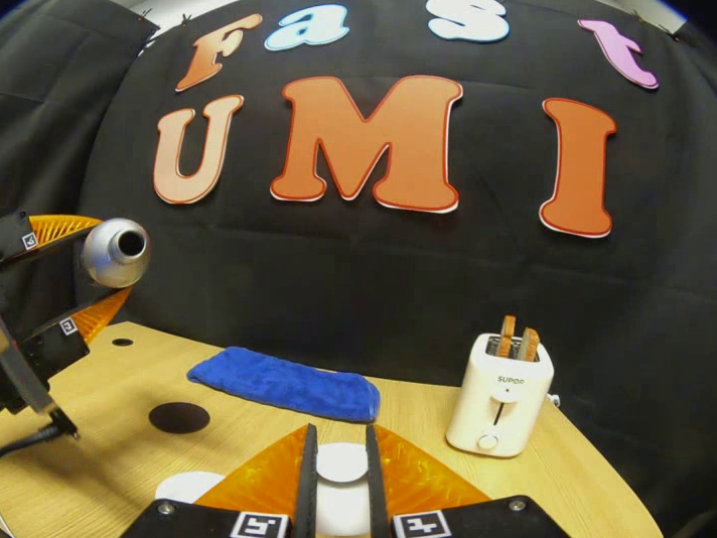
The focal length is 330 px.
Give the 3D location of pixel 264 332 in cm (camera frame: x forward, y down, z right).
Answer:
(67.6, 16.0, -20.7)

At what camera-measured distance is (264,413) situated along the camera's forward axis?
0.45m

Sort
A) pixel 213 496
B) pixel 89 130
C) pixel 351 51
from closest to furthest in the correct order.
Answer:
pixel 213 496 < pixel 351 51 < pixel 89 130

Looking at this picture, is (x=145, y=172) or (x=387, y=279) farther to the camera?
(x=145, y=172)

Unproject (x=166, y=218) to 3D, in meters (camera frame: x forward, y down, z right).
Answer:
(0.717, -0.157, -0.492)

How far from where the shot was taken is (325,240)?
617 mm

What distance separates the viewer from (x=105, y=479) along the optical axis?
19.8 cm

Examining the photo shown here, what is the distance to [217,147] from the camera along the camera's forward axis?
669 mm

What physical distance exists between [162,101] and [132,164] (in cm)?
24.8

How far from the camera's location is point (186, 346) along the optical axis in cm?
68.2

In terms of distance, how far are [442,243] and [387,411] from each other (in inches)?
13.71

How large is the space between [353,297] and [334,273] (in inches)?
2.55

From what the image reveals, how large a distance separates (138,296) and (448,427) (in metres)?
0.85

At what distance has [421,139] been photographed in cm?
53.9

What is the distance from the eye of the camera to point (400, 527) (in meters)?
0.06

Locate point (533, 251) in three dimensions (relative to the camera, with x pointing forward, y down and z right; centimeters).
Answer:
(50.8, -3.9, 30.9)

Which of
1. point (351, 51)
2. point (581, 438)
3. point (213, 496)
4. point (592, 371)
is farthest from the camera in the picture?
point (351, 51)

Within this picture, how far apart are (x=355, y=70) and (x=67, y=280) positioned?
3.640 ft

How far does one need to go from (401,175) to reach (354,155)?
101 mm

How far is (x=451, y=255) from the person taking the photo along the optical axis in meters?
0.56

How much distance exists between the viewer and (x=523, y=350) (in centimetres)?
42.2

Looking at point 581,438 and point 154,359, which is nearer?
point 581,438

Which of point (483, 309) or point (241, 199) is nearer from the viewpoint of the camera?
point (483, 309)
